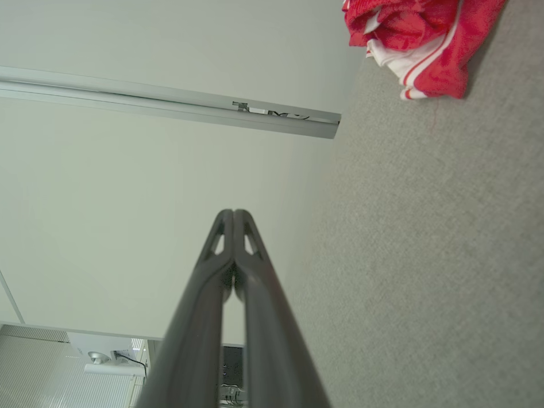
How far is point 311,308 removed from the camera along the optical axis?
0.39 m

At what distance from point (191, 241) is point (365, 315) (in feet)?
2.35

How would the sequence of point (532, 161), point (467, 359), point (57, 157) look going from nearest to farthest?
point (532, 161) → point (467, 359) → point (57, 157)

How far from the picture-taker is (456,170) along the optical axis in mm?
189

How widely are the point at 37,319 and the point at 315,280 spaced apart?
1.31 m

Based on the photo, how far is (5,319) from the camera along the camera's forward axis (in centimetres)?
98.8

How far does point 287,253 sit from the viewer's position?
0.96 m

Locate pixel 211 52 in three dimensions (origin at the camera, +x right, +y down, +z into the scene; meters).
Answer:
(-0.129, -0.323, 0.587)

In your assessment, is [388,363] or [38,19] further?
[38,19]

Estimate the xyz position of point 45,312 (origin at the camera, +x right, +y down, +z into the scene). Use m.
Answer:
(-0.931, 0.450, 1.048)

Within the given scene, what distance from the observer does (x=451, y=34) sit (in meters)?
0.19

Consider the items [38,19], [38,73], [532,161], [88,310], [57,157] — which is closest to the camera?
[532,161]

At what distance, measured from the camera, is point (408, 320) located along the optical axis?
0.21 m

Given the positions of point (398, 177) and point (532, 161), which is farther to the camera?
point (398, 177)

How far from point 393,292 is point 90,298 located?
1155 mm

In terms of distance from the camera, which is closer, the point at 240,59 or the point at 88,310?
the point at 240,59

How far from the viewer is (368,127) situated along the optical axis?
0.31 m

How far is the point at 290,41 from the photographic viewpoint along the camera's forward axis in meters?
0.59

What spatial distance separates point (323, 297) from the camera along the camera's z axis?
356 millimetres

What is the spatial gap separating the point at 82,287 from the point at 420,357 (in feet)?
3.72

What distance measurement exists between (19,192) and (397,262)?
96.7 cm

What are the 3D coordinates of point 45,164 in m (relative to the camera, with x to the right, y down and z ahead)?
(-0.611, -0.108, 0.686)

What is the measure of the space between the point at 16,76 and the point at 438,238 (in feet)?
2.76
